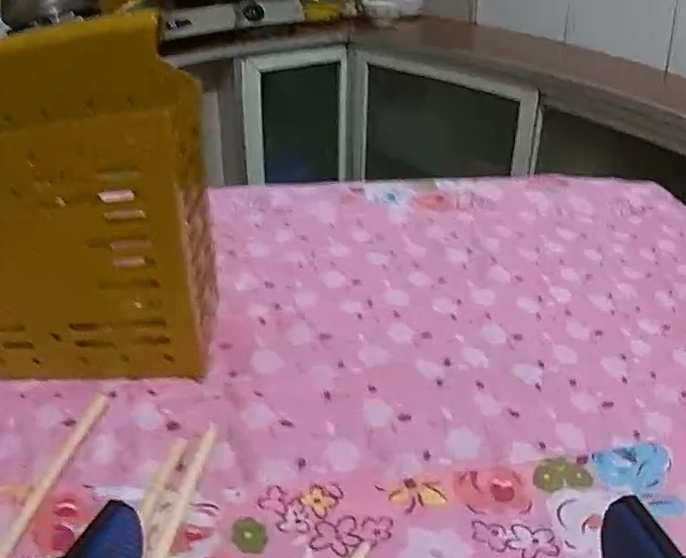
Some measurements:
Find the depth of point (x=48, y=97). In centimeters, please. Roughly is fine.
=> About 26 centimeters.
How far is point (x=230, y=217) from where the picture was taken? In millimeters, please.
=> About 405 millimeters.
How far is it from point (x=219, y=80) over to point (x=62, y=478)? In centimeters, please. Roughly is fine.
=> About 117 centimeters.
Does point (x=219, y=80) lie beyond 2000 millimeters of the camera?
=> No.
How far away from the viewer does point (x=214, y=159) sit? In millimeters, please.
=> About 1319 millimeters.
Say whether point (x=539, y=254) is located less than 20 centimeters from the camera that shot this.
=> No.
